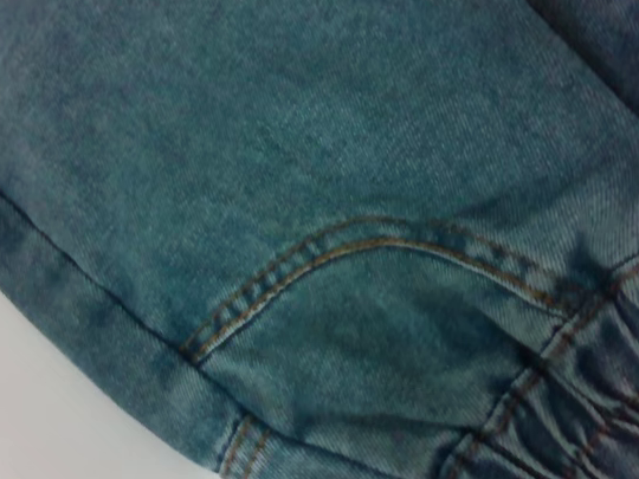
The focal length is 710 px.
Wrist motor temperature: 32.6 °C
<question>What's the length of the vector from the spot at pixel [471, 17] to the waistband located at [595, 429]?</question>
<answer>4.6 inches</answer>
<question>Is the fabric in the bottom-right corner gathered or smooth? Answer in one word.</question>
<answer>Gathered</answer>
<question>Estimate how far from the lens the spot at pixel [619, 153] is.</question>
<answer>7.5 inches</answer>
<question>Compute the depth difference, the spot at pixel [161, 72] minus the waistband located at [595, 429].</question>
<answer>1.8 inches</answer>
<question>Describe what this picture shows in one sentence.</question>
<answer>A close-up of a blue denim garment with a curved, double-stitched pocket seam and a gathered band at the lower right, lying on a pale surface.</answer>
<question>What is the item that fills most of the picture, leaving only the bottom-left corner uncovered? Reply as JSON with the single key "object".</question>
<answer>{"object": "denim garment"}</answer>
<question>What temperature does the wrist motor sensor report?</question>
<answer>32.6 °C</answer>
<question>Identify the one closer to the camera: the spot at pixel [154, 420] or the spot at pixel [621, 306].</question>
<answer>the spot at pixel [621, 306]</answer>
